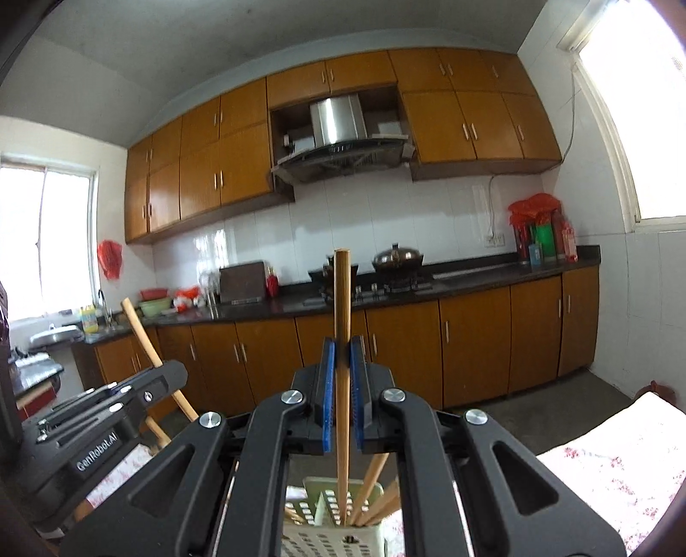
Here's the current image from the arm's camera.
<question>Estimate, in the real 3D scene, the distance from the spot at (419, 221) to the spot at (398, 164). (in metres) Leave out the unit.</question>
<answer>0.44</answer>
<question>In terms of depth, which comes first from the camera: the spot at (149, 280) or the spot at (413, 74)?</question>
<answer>spot at (413, 74)</answer>
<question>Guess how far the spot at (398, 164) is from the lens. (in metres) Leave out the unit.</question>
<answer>1.75</answer>
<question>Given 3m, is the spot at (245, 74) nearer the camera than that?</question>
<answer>Yes.</answer>
